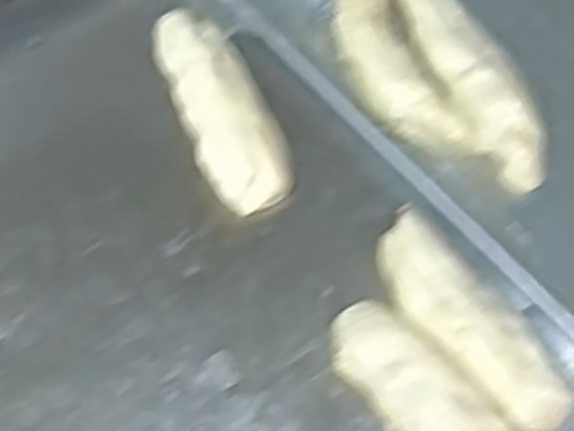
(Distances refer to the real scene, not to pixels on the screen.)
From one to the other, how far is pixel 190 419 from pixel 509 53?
33.9 centimetres

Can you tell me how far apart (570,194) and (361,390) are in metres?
0.198

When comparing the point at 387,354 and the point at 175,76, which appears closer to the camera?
the point at 387,354

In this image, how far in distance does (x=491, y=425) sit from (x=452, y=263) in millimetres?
101

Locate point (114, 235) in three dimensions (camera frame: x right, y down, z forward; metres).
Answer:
(-0.112, 0.013, 0.606)

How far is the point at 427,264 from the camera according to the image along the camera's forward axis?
1.826 feet

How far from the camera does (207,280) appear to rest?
1.923ft

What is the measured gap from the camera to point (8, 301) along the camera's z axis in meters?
0.583

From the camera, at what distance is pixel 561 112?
64.0cm

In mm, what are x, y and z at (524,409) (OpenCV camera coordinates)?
(134, 110, 517)

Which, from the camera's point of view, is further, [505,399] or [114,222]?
[114,222]

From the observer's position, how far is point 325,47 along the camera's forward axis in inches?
25.51

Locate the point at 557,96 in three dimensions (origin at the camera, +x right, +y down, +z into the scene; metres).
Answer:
(0.190, -0.084, 0.645)

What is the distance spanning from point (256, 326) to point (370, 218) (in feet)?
0.344

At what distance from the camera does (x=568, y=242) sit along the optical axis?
58.7 cm

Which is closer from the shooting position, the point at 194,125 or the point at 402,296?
the point at 402,296

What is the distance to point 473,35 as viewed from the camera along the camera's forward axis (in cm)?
64.2

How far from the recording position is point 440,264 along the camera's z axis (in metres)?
0.555

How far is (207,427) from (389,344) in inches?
4.60

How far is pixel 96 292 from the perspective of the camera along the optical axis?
582mm

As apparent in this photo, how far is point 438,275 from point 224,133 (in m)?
0.169
